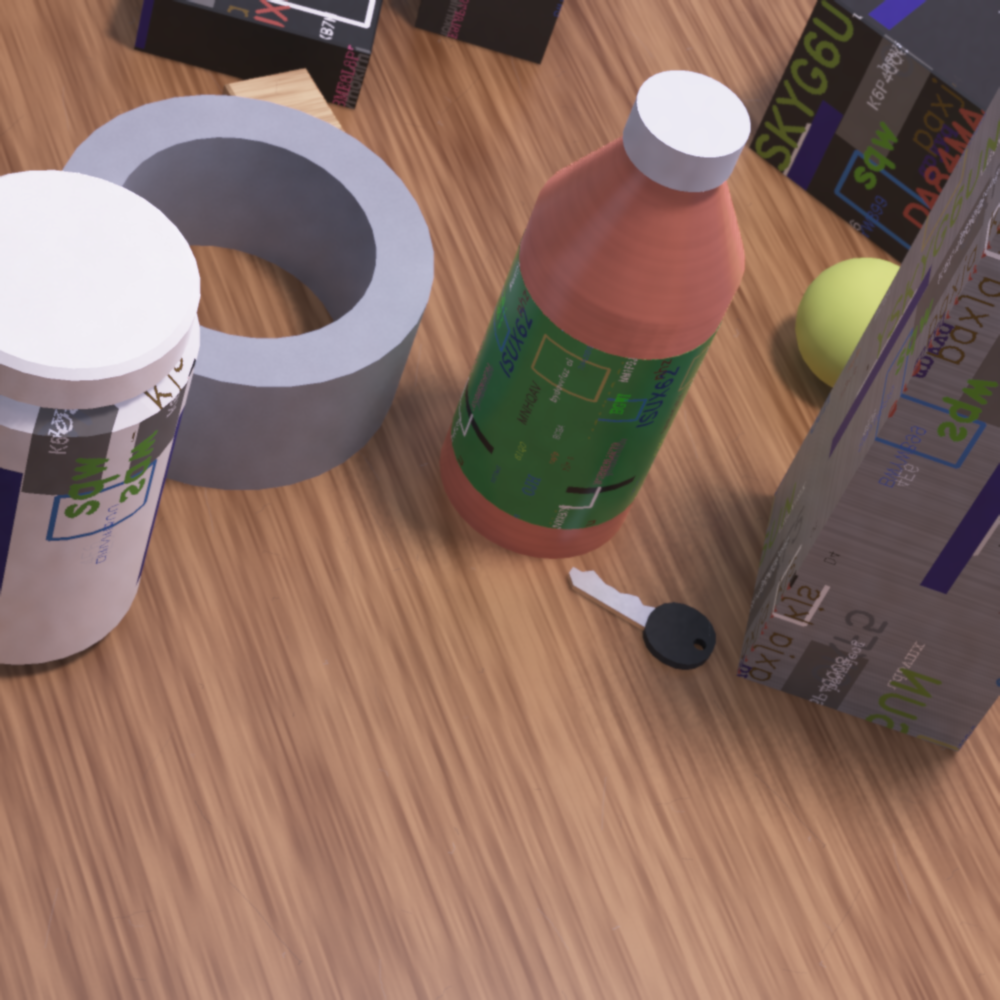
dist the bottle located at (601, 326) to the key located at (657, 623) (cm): 11.0
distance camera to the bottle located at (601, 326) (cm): 70.7
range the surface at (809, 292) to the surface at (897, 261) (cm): 7.1
